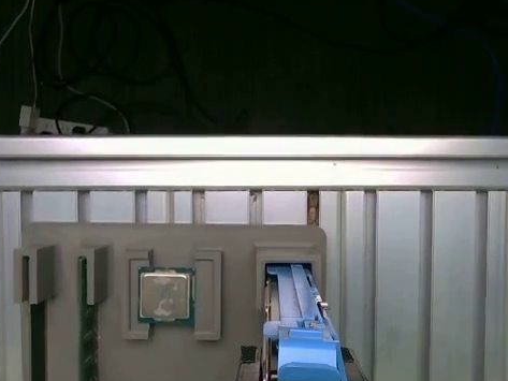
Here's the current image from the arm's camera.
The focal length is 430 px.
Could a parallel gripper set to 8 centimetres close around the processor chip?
yes
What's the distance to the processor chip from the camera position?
27.5 centimetres
